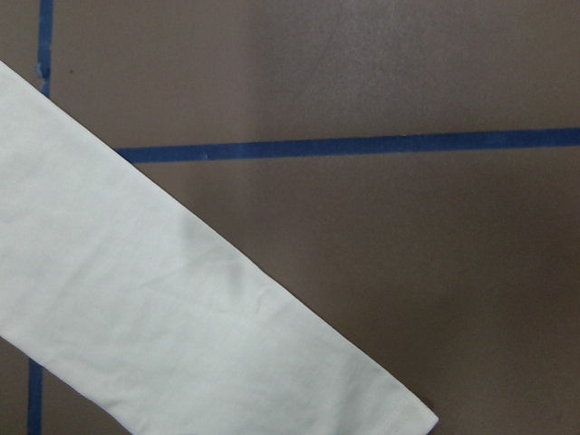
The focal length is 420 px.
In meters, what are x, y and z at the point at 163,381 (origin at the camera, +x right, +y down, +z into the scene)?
(-0.078, 0.101, 0.255)

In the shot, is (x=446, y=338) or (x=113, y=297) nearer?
(x=446, y=338)

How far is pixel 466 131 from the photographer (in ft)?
0.777

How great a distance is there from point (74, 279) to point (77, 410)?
0.270 feet

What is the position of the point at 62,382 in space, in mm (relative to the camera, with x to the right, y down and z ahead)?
(-145, 106, 265)

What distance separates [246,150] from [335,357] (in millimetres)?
133

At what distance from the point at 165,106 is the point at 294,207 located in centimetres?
10.4

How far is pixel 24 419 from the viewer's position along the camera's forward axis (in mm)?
267

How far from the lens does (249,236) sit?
0.827 feet

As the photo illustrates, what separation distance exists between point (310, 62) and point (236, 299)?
14.9cm

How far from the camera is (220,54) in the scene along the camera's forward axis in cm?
26.0

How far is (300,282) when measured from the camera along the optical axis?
247 millimetres

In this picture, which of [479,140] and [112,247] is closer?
[479,140]

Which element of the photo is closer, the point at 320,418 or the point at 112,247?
the point at 320,418

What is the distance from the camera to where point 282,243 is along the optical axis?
0.249 meters

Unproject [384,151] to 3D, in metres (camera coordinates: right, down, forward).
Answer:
(0.054, -0.037, 0.243)

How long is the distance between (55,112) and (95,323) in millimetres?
139

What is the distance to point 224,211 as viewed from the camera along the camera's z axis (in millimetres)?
255

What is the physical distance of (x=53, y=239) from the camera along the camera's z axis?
269 millimetres

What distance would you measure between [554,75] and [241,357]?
9.42 inches

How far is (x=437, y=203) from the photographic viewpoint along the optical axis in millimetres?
238
